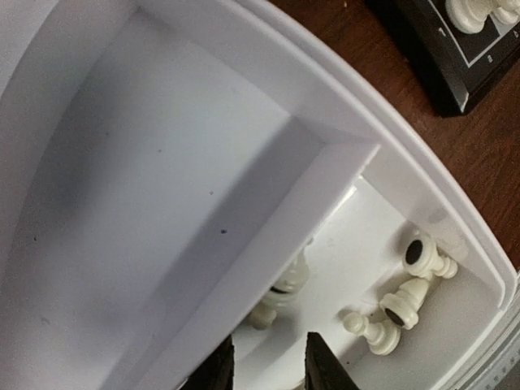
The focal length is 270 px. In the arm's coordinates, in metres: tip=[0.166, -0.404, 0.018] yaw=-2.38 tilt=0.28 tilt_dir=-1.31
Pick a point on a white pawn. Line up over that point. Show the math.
White pawn: pixel (382, 335)
Going straight down, the gripper lands at: (268, 334)
Gap right in the picture ~ 0.043 m
Gap up in the picture ~ 0.002 m
Picture right, in the arm's axes = (cos(yaw), sin(yaw)) = (cos(-2.38), sin(-2.38)) = (-0.724, -0.690)
Picture up, in the arm's axes = (-sin(yaw), cos(yaw)) = (0.690, -0.724)
Move = gap right * picture right + gap up * picture up = 0.043 * (-0.724, -0.690) + 0.002 * (0.690, -0.724) = (-0.030, -0.031) m
New position = tip + move = (0.166, -0.404) + (-0.030, -0.031) = (0.136, -0.435) m
Distance to move = sqrt((-0.030)**2 + (-0.031)**2) = 0.043 m
Already lined up (within 0.02 m)? 0.043 >= 0.02, so no
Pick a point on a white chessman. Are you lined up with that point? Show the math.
White chessman: pixel (401, 306)
Going straight down, the gripper lands at: (268, 334)
Gap right in the picture ~ 0.048 m
Gap up in the picture ~ 0.015 m
Picture right, in the arm's axes = (cos(yaw), sin(yaw)) = (cos(-2.38), sin(-2.38)) = (-0.724, -0.690)
Picture up, in the arm's axes = (-sin(yaw), cos(yaw)) = (0.690, -0.724)
Move = gap right * picture right + gap up * picture up = 0.048 * (-0.724, -0.690) + 0.015 * (0.690, -0.724) = (-0.024, -0.044) m
New position = tip + move = (0.166, -0.404) + (-0.024, -0.044) = (0.142, -0.448) m
Distance to move = sqrt((-0.024)**2 + (-0.044)**2) = 0.050 m
Lined up (within 0.02 m)? 0.050 >= 0.02, so no
